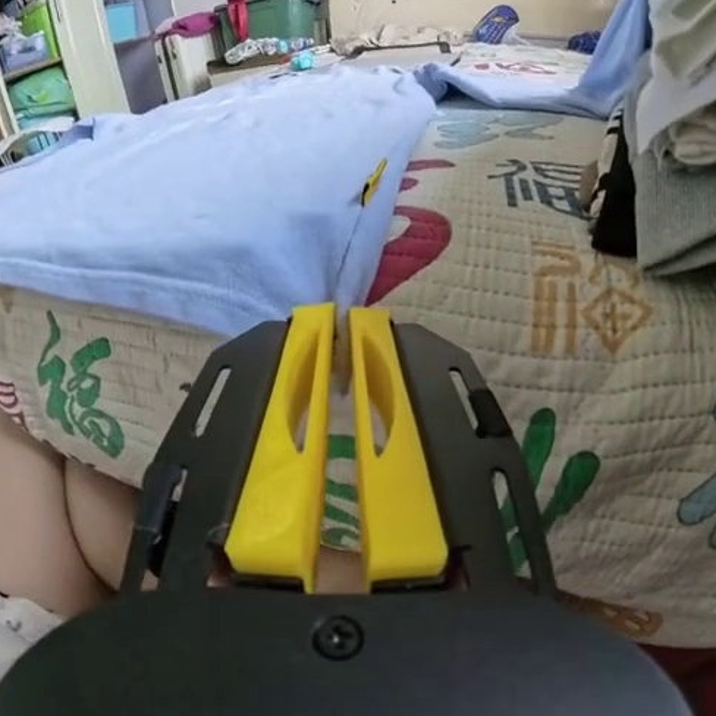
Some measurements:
- Along the viewing direction, how far away is pixel (470, 213)? Measure in centimetres. A rough figure will do.
= 23
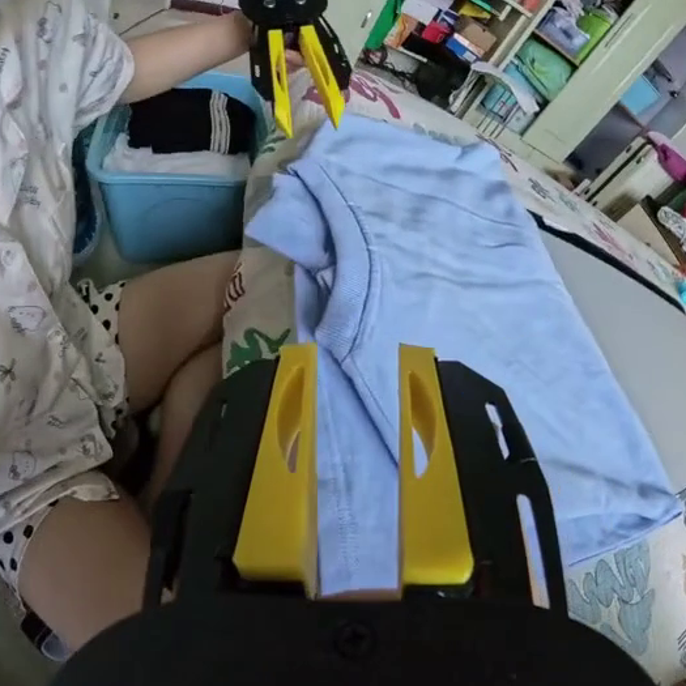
- Along the viewing direction, how far away is pixel (386, 175)? Measure in centimetres. A rough figure will do.
= 42
